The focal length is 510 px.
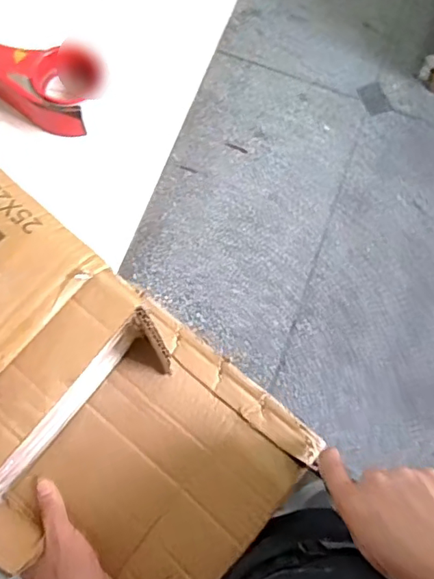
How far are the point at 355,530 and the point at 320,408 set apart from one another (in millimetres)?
965

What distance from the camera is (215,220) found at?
4.699 ft

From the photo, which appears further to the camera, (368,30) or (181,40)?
(368,30)

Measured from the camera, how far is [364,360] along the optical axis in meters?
1.383

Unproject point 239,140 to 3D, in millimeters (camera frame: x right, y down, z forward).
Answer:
(61, -433, 1489)

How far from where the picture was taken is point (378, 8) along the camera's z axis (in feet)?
5.355

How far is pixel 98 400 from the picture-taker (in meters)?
0.525

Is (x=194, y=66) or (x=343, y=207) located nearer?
(x=194, y=66)

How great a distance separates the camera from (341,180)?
148.0cm

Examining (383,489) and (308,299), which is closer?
(383,489)

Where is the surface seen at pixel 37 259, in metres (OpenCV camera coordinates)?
(-0.145, -0.025, 0.401)

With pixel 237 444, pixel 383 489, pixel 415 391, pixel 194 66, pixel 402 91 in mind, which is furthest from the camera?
pixel 402 91

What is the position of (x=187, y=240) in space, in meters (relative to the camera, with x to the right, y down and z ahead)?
(-0.084, -0.136, 1.415)

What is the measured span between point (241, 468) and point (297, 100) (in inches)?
50.20

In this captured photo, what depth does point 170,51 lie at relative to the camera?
2.119 ft

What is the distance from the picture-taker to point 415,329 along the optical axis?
1.420m

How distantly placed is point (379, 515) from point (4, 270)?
33.7 cm

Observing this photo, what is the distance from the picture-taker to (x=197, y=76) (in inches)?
25.08

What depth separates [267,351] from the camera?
1.366m

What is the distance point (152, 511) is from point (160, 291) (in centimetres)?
90.6

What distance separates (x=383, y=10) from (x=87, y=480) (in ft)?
5.487

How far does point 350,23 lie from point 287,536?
1.590m

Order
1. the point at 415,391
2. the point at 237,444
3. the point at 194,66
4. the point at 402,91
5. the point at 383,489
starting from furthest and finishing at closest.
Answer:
the point at 402,91 → the point at 415,391 → the point at 194,66 → the point at 237,444 → the point at 383,489
